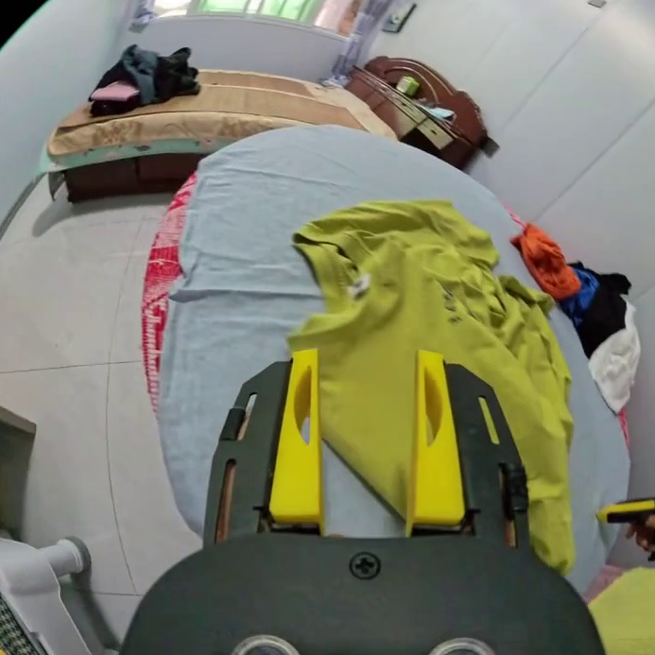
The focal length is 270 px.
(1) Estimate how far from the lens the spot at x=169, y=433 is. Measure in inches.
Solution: 8.3 inches
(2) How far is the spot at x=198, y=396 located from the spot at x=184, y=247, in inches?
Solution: 7.8 inches
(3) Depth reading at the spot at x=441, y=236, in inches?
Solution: 21.1 inches
